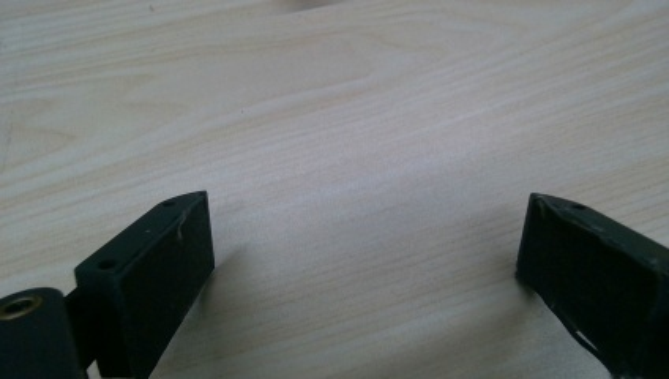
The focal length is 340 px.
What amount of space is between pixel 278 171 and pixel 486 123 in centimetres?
7.6

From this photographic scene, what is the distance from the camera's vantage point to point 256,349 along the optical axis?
9.0 cm

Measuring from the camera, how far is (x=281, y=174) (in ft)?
0.38

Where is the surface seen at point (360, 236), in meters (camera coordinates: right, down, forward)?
(0.008, 0.014, 0.104)

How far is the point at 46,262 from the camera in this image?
10.3 cm

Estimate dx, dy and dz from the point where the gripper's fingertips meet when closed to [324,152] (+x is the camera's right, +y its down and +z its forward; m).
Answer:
(-0.013, -0.020, 0.005)

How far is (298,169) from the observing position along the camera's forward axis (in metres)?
0.12

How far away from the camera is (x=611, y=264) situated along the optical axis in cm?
6.2

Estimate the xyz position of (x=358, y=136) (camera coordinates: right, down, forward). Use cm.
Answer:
(0.9, -1.9, 12.1)

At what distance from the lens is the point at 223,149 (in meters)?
0.12

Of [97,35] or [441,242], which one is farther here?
[97,35]

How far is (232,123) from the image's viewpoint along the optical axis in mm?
126

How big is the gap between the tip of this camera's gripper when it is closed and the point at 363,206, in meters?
0.005

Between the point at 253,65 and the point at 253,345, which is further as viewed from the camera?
the point at 253,65

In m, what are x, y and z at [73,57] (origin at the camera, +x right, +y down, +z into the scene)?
(-0.112, -0.057, 0.146)

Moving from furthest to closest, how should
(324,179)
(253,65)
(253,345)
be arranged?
(253,65) → (324,179) → (253,345)

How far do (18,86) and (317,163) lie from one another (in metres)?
0.13

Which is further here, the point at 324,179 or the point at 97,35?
the point at 97,35

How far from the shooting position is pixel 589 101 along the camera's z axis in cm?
12.5

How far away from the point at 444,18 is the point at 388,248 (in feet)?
0.36

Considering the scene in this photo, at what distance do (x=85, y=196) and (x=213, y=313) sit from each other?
0.06 m

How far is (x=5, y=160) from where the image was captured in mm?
122

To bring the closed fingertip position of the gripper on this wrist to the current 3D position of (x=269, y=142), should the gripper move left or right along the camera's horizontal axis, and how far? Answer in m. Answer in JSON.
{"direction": "left", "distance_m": 0.033}

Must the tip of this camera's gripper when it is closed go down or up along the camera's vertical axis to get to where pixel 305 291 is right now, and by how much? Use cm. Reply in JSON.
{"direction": "down", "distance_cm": 2.1}

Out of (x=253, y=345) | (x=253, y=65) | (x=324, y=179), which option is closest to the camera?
(x=253, y=345)

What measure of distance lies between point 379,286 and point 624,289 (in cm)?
5.4

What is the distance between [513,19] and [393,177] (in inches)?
3.82
